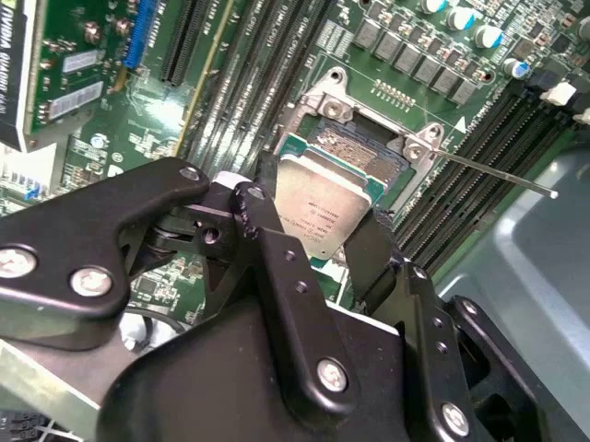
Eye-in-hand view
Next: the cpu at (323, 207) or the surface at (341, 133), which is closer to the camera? The cpu at (323, 207)
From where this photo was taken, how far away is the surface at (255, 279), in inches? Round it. 3 in
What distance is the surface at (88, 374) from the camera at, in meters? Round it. 0.06 m
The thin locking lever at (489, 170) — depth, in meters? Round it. 0.14 m
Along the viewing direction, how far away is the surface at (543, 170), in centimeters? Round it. 19 cm
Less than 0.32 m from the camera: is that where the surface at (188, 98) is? Yes
